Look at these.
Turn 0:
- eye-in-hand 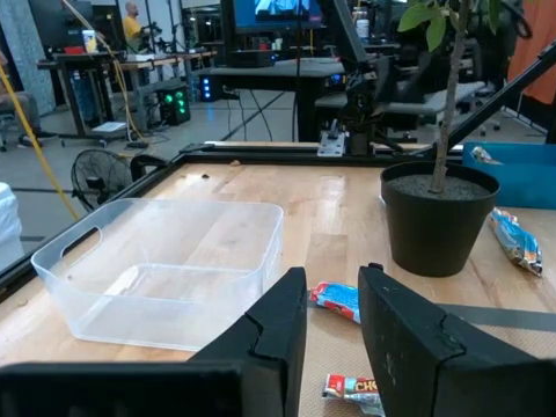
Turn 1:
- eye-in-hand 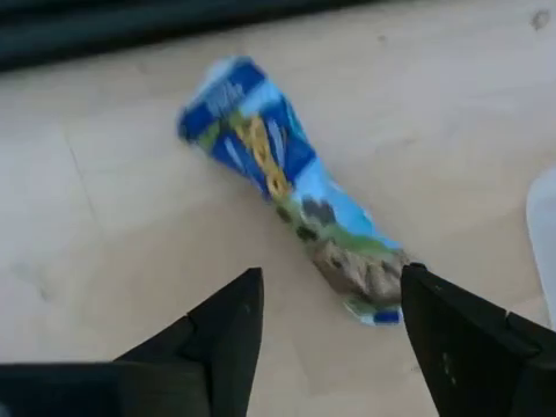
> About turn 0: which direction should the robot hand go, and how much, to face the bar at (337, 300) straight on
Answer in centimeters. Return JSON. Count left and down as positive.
{"left_cm": -3.0, "down_cm": 14.6}
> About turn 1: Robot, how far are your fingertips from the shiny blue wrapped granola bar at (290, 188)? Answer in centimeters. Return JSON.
{"estimate_cm": 3.7}
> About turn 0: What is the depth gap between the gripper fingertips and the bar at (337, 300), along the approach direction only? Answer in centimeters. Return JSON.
{"estimate_cm": 21.2}
